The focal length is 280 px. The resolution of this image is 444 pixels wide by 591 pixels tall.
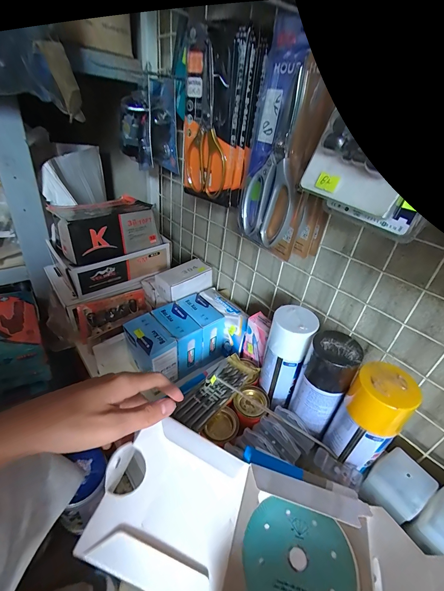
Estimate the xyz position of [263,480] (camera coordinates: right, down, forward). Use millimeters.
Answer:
(47, 210, 313)

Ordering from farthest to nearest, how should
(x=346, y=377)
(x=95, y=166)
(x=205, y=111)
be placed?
(x=95, y=166)
(x=205, y=111)
(x=346, y=377)

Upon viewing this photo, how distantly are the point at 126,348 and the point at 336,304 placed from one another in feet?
1.259

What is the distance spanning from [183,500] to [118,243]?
1.568 ft

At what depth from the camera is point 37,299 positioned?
710 mm

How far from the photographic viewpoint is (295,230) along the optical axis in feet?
1.204

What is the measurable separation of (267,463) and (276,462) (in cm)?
1.1

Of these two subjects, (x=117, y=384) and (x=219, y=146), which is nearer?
(x=117, y=384)

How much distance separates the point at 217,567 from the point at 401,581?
16.1 cm

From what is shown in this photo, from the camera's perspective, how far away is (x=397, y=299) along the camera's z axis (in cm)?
37.3

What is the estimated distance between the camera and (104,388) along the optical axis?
26.2cm

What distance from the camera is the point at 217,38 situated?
0.376 meters

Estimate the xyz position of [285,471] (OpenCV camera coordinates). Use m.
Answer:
(0.074, 0.206, 0.322)

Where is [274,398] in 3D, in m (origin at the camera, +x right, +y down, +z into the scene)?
(0.085, 0.168, 0.449)

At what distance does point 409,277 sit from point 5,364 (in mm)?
662

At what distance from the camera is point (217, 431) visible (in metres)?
0.397

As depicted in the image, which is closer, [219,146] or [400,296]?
[400,296]

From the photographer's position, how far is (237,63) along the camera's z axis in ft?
1.219

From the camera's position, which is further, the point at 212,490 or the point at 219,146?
the point at 219,146

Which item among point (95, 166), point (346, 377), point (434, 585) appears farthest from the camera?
point (95, 166)

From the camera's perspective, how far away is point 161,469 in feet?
0.930

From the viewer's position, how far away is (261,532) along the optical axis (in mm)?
278

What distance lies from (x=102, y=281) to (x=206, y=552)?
479 mm
